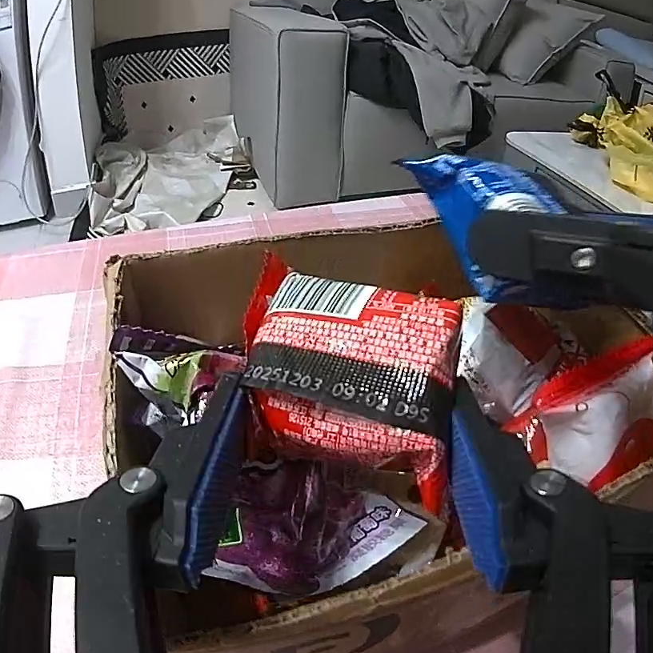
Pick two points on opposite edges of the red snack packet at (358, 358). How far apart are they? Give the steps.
Physical span ≈ 4.5 cm
Endpoints: (333, 459), (377, 287)
Span in pixels = √((377 − 333)² + (459 − 287)²) = 178 px
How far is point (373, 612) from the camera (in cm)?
11.3
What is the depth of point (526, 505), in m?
0.073
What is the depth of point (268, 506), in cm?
13.6
